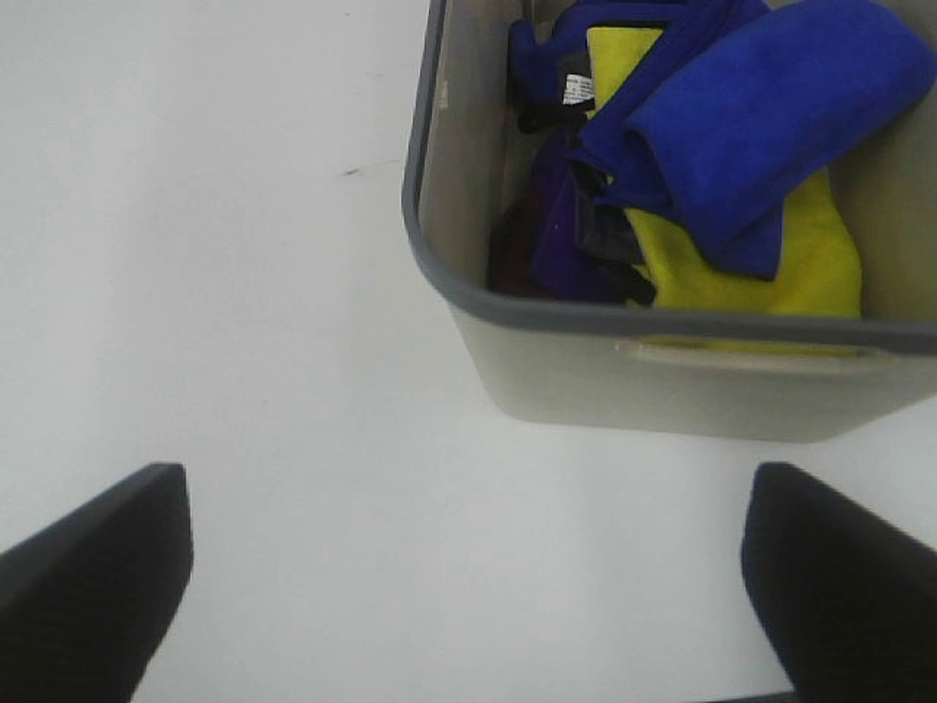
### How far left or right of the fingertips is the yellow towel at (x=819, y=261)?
190 mm to the right.

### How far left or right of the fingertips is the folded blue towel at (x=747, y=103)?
143 mm to the right.

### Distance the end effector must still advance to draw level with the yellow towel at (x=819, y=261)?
~271 mm.

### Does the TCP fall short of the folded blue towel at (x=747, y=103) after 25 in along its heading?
No.

